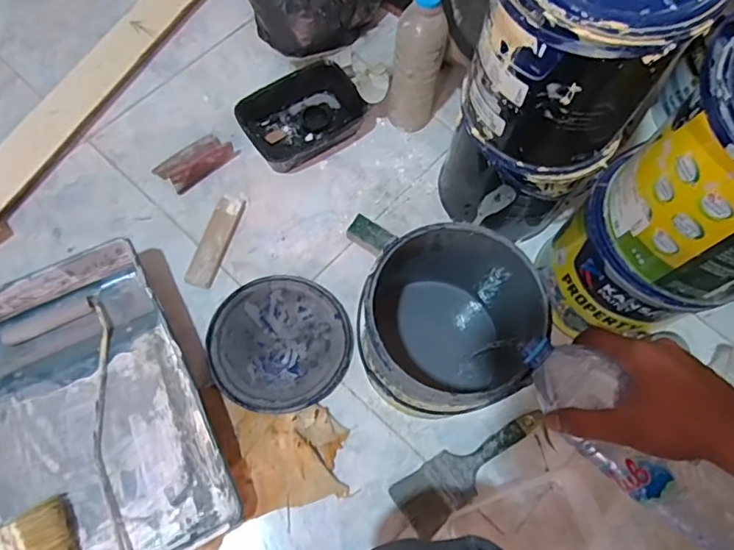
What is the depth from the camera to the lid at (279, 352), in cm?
68.4
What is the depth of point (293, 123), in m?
0.76
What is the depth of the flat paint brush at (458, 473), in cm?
63.8
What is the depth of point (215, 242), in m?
0.72
